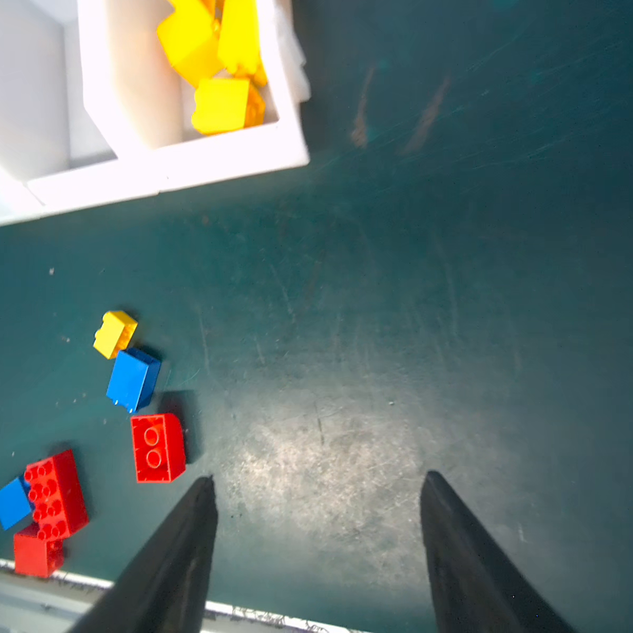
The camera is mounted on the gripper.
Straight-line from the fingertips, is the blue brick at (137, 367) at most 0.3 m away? Yes.
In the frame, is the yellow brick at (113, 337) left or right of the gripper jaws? Left.
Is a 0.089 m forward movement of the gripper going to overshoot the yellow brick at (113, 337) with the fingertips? No.
